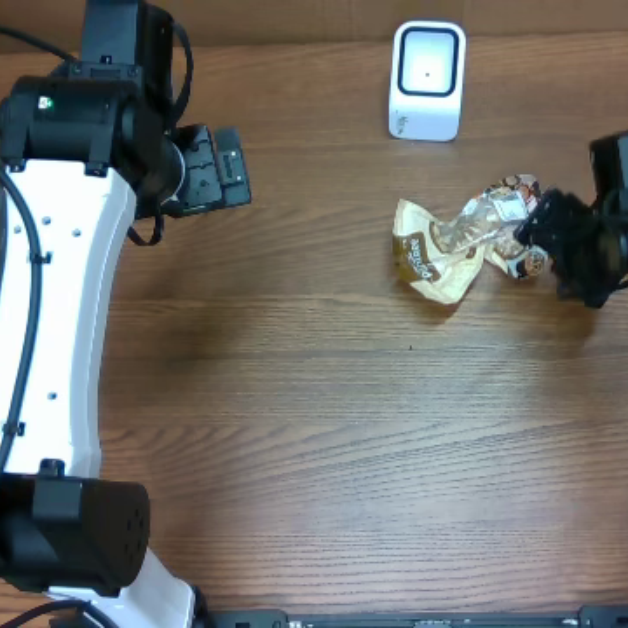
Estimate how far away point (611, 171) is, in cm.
71.1
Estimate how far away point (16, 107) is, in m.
0.467
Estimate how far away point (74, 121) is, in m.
0.463
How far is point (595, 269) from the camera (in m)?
0.770
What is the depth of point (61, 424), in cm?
42.5
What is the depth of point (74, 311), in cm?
44.1
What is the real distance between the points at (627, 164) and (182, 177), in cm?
37.6
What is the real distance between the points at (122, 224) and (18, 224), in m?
0.060
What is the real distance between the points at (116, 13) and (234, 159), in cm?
16.8
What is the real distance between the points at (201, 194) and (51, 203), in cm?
20.4
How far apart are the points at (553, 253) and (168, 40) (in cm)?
42.9
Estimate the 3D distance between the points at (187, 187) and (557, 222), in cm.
37.3
